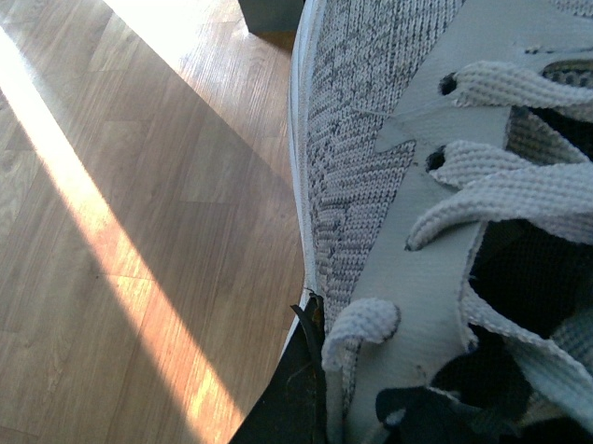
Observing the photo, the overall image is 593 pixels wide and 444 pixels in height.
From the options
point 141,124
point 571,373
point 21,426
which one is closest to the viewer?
point 571,373

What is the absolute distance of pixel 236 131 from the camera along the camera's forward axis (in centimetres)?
61.1

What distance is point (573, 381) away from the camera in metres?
0.062

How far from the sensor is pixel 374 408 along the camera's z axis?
6.3cm

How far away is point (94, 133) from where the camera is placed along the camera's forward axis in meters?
0.679

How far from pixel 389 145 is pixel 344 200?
15 mm

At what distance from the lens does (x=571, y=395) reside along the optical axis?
0.203 feet

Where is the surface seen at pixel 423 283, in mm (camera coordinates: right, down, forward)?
(22, 11, 65)

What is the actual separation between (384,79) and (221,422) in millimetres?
469

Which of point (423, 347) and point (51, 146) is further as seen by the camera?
point (51, 146)

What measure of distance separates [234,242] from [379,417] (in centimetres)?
47.8

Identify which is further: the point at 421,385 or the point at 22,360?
the point at 22,360

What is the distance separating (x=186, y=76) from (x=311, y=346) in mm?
715

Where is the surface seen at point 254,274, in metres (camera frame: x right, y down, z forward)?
(-0.057, 0.072, 0.507)

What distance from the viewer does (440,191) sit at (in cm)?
6.8

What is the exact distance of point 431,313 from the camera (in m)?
0.063

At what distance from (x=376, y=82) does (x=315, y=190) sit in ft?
0.095

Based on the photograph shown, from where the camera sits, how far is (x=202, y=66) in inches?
27.21

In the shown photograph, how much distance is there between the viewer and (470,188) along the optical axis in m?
0.064

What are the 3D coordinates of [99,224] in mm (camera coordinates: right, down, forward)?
(-316, 4, 596)

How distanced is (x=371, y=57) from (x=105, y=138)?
0.695 meters

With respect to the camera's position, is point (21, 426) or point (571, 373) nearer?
point (571, 373)

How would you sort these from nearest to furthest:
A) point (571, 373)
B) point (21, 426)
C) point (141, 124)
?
point (571, 373)
point (21, 426)
point (141, 124)
